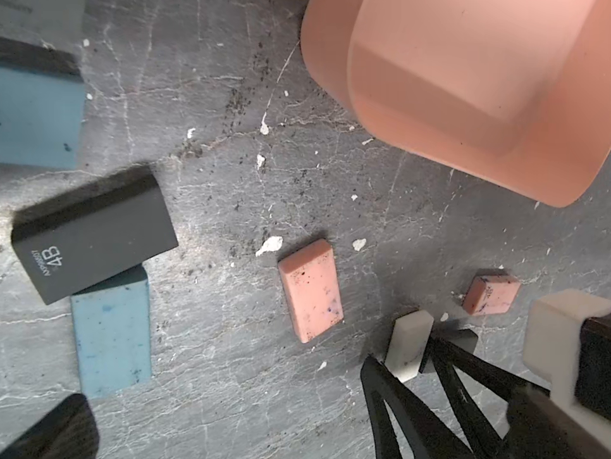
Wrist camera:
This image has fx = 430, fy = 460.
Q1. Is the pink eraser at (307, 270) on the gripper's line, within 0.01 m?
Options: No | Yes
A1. No

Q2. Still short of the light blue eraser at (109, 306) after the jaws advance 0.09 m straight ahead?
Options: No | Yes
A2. No

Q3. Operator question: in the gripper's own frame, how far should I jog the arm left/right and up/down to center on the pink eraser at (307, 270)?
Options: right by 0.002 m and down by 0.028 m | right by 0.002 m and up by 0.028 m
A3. right by 0.002 m and down by 0.028 m

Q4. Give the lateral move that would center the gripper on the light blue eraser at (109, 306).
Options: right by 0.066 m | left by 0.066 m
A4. left by 0.066 m

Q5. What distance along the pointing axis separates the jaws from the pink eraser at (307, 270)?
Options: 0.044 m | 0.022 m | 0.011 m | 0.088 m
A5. 0.088 m

